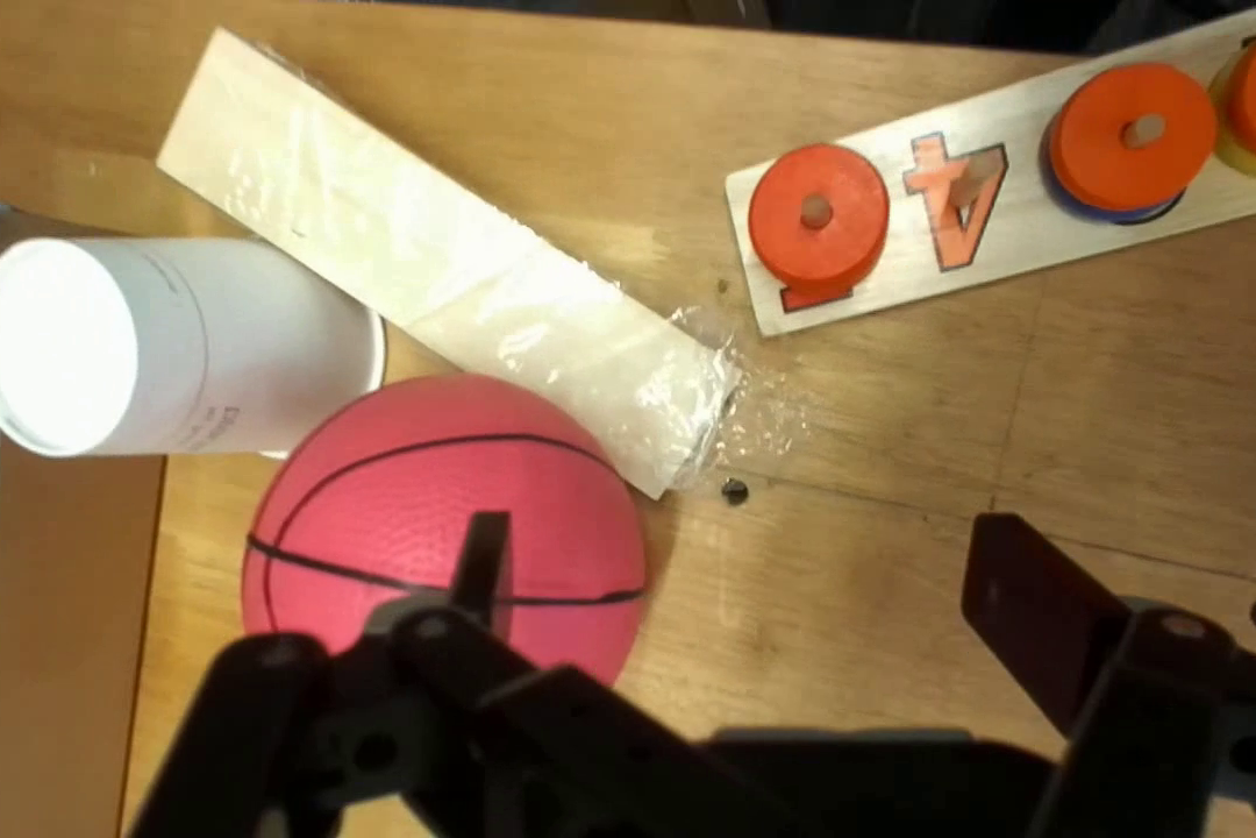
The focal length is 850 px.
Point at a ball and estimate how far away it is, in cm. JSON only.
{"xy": [379, 495], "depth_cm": 21.9}
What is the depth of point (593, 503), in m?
0.238
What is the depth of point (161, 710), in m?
0.378
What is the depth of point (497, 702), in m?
0.093
